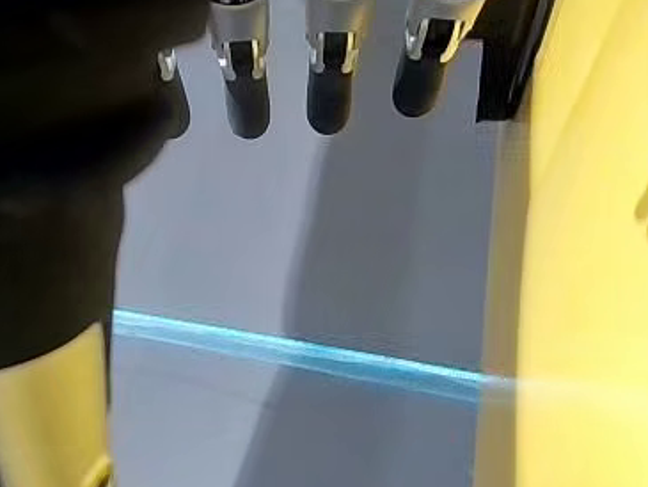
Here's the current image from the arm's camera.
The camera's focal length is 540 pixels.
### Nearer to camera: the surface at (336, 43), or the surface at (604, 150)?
surface at (336, 43)

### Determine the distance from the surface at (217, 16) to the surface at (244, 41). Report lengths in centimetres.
2.4

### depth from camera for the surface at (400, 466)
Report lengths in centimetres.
75.7

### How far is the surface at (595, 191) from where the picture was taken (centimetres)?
29.3

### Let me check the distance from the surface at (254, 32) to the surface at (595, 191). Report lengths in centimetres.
22.3

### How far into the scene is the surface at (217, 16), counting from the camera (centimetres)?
12.0

